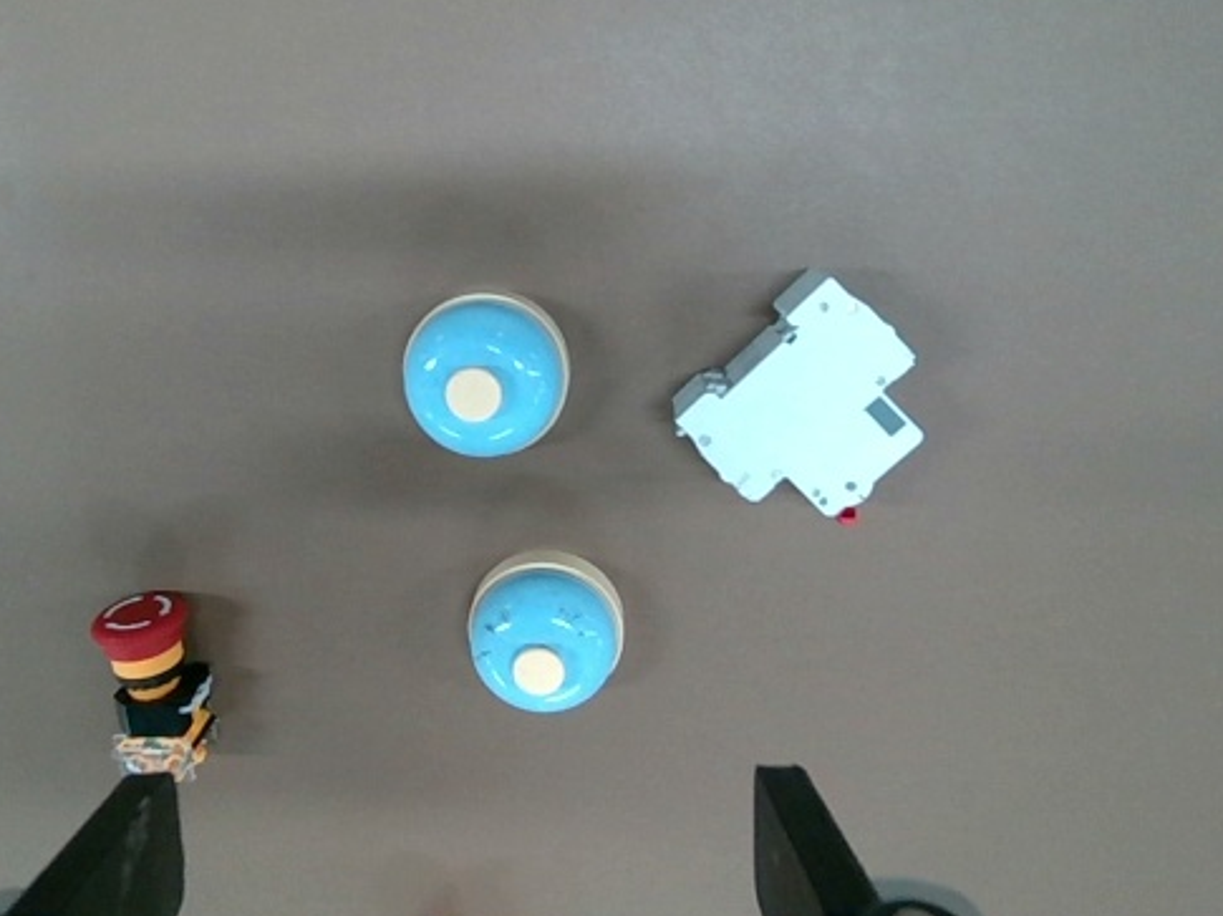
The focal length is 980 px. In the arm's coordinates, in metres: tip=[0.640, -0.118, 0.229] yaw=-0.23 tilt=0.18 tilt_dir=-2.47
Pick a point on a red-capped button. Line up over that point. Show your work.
Red-capped button: pixel (139, 627)
Spot straight below the gripper: (562, 430)
Gap right in the picture ≈ -0.173 m
Gap up in the picture ≈ -0.078 m
Picture right, in the arm's axes = (cos(yaw), sin(yaw)) = (cos(-0.23), sin(-0.23)) = (0.974, -0.228)
Picture up, in the arm's axes = (-sin(yaw), cos(yaw)) = (0.228, 0.974)
Move = gap right × picture right + gap up × picture up = -0.173 × (0.974, -0.228) + (-0.078) × (0.228, 0.974) = (-0.186, -0.037) m
New position = tip + move = (0.640, -0.118) + (-0.186, -0.037) = (0.454, -0.155) m
Length of the move = √((-0.186)² + (-0.037)²) = 0.190 m
Lined up already (within 0.02 m)? 0.190 ≥ 0.02, so no
